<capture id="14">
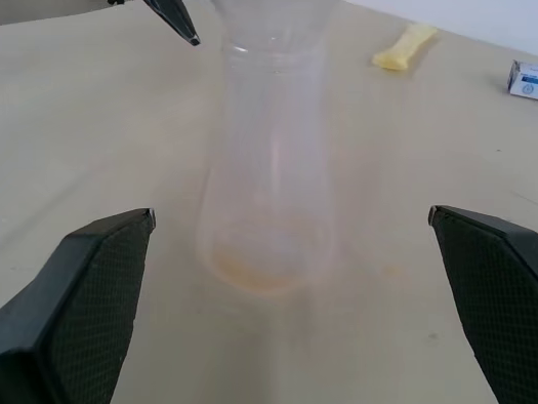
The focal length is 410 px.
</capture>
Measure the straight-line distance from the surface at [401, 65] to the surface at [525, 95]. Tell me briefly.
The distance is about 15.8 cm.

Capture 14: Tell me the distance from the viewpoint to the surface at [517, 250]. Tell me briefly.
Close to 7.0 cm.

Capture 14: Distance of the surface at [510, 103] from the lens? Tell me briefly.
That's 48.3 cm.

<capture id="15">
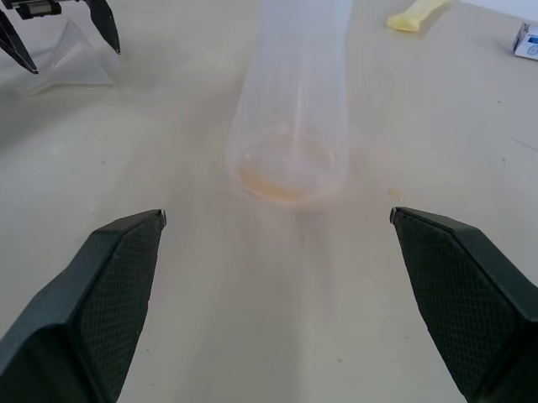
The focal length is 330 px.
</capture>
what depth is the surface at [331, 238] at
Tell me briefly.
I'd estimate 20.5 cm.

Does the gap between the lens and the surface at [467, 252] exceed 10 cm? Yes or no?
No

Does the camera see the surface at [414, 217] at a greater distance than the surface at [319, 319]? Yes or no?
No

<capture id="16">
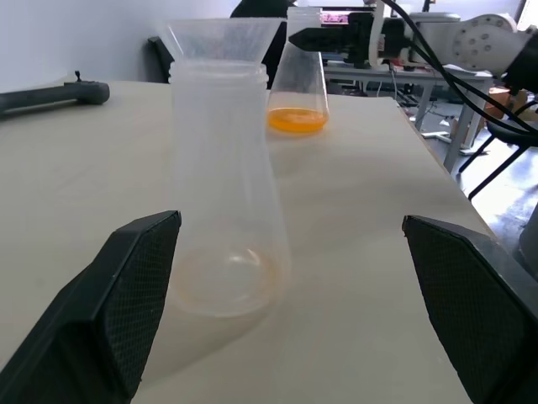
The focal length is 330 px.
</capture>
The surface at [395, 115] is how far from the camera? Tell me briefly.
It's about 61.2 cm away.

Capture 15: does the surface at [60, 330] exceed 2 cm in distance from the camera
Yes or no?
Yes

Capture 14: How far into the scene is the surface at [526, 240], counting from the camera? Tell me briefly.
About 7.3 cm from the camera.

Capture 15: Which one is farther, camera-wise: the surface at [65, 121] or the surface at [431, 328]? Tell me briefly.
The farther one is the surface at [65, 121].

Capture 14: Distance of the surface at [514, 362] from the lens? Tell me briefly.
Estimated at 6.9 cm.

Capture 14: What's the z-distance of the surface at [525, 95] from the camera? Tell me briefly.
Close to 49.8 cm.

